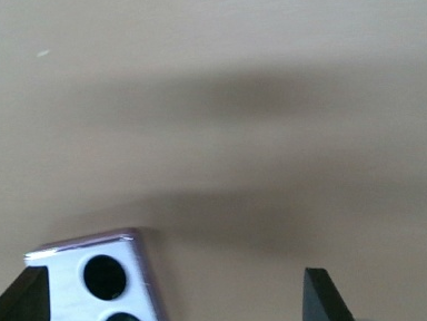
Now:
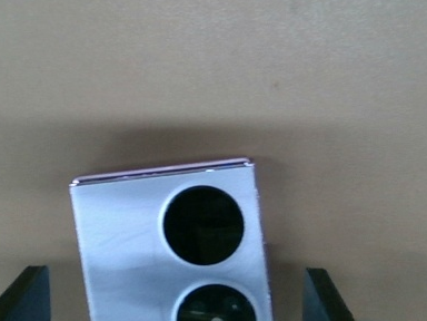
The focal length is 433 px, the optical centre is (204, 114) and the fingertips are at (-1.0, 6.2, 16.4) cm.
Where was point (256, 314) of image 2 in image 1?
out of view
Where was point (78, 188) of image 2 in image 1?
[28, 260]
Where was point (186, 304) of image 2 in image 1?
out of view
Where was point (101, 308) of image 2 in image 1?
out of view
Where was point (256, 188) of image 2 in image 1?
[132, 253]
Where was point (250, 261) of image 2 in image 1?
[137, 296]
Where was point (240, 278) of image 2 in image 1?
[133, 307]
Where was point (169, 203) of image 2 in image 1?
[83, 265]
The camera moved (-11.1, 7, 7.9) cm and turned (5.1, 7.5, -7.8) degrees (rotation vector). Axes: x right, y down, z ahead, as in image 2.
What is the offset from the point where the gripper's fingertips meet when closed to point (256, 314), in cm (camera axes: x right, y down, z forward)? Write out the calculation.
Match in image 1: out of view, so can't triangulate
Depth by eye ~ 17.1 cm
Right of the camera = (x - centre x) * depth / focal length = (256 - 204) * 17.1 / 433 = 2.1 cm
Down from the camera = (y - centre y) * depth / focal length = (314 - 114) * 17.1 / 433 = 7.9 cm
From the fingertips = (right, down, depth) - fingertips = (2.1, 7.9, 17.1) - (-1.0, 6.2, 16.4) = (3.1, 1.7, 0.7) cm
Between the fingers? no
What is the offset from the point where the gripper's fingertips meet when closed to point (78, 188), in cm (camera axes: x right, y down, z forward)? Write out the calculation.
Match in image 1: (28, 260)
Lens distortion: small
Corrected for the turn = (28, 260) rotated by (-5.1, -7.5, 7.8) degrees = (-73, 284)
Disparity in x = -73 - 78 = -151 px
Pixels from centre = -73 - 204 = -277 px
Depth = (focal length * move right - pixels from centre * move ahead) / disparity = (433 * (-11.1) - (-277) * 7.9) / (-151) = (-4806.3 - (-2188.3)) / (-151) = -2618 / (-151) = 17.3 cm
Right of the camera = (x - centre x) * depth / focal length = (78 - 204) * 17.3 / 433 = -5.0 cm
Down from the camera = (y - centre y) * depth / focal length = (188 - 114) * 17.3 / 433 = 3.0 cm
From the fingertips = (right, down, depth) - fingertips = (-5.0, 3.0, 17.3) - (-1.0, 6.2, 16.4) = (-4.0, -3.2, 0.9) cm
Between the fingers? no
